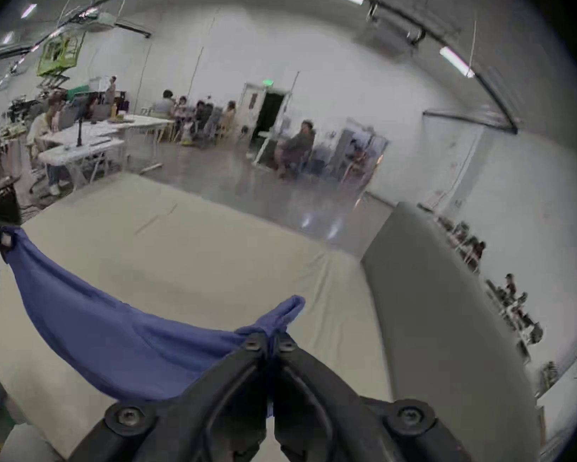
The camera is separated from the point at (269, 70) by five hundred seventeen centimetres.
From where the picture was taken, the point at (203, 206) is about one hundred nineteen centimetres away.
The point at (203, 206) lies at a distance from the point at (309, 171) of about five hundred five centimetres.
